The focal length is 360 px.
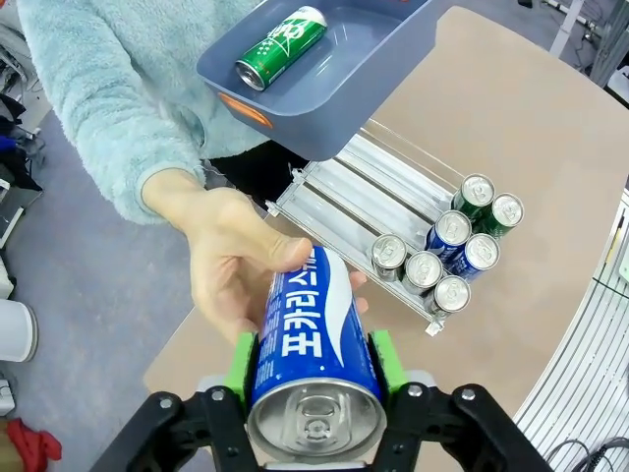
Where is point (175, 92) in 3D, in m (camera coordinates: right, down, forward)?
(-0.226, -0.234, 0.508)

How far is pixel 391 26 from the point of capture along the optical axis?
425mm

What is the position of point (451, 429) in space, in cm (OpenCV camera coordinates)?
(4.3, 6.0, 9.4)

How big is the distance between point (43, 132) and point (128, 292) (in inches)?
68.31

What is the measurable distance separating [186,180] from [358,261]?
15.25 inches

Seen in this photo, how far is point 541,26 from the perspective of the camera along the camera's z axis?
5.806 ft

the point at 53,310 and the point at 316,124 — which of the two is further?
the point at 53,310

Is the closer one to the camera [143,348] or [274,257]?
[274,257]

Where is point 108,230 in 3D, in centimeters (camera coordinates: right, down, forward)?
(-117.4, -4.5, 177.4)

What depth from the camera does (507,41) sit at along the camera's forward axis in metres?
0.701

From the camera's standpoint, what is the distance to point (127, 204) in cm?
30.1

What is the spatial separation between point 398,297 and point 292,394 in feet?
1.626

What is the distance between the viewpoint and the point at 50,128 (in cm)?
214.7

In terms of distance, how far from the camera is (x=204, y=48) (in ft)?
1.553

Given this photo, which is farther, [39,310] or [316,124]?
[39,310]

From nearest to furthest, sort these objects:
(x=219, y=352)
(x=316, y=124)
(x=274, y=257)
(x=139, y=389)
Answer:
(x=274, y=257) → (x=316, y=124) → (x=219, y=352) → (x=139, y=389)

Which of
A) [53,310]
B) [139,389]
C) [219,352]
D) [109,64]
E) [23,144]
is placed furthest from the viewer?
[23,144]

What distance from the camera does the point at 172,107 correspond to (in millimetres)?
534

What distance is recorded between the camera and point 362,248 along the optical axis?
2.046 ft

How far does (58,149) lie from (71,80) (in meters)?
2.354

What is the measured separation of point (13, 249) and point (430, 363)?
2.702 metres

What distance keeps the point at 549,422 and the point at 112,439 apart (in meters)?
1.911

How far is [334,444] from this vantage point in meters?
0.110
